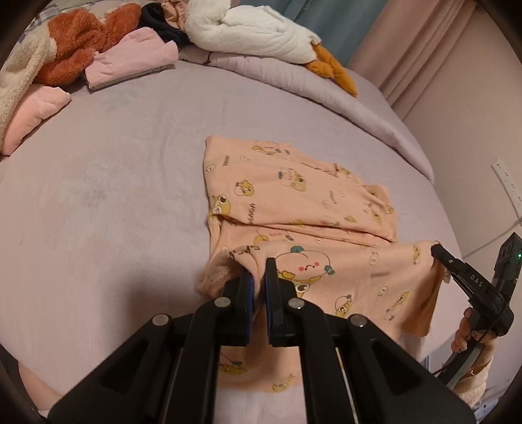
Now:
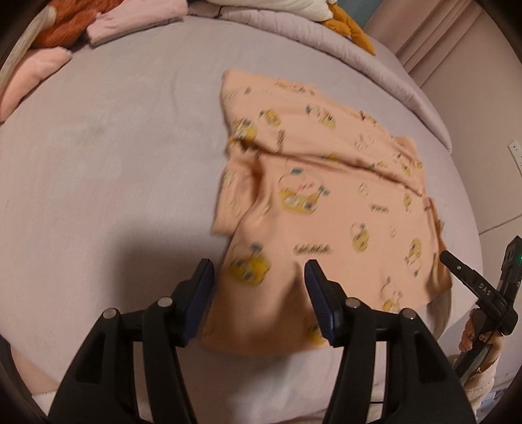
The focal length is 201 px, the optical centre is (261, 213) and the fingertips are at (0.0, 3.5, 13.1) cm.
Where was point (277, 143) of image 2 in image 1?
[248, 216]
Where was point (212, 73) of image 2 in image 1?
[197, 137]
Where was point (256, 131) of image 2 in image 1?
[230, 207]
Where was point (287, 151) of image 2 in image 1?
[257, 222]
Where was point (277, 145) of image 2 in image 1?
[248, 219]
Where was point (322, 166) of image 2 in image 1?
[289, 231]
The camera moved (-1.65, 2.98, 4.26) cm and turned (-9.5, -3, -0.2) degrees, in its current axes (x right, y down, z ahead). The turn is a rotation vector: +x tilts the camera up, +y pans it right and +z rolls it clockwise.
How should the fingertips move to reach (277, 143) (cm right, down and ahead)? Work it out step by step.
Match in image 1: (248, 216)
Lens distortion: too large to triangulate
Depth ≈ 18.0 cm
Right of the camera ≈ 1.4 cm
Down from the camera ≈ -6.6 cm
From the fingertips = (right, down, depth) − fingertips = (1.4, -6.6, 18.0) − (0.0, 3.5, 13.1) = (1.4, -10.1, 4.9) cm
Is that point where the fingertips would close? no
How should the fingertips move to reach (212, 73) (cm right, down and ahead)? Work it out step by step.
Match in image 1: (197, 137)
Lens distortion: too large to triangulate
Depth ≈ 21.6 cm
Right of the camera ≈ -6.6 cm
Down from the camera ≈ -18.9 cm
From the fingertips = (right, down, depth) − fingertips = (-6.6, -18.9, 21.6) − (0.0, 3.5, 13.1) = (-6.6, -22.4, 8.5) cm
Is that point where the fingertips would close? no
